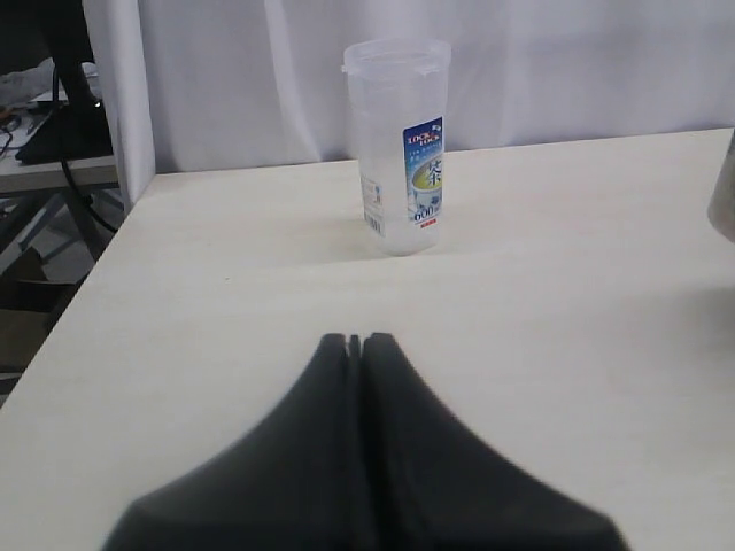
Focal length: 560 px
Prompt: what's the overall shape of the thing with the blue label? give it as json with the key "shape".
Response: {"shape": "cylindrical"}

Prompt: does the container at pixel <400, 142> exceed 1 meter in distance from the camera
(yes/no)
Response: No.

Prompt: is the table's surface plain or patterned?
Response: the tabletop looks plain, with no obvious pattern on it.

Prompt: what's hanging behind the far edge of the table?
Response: a white curtain

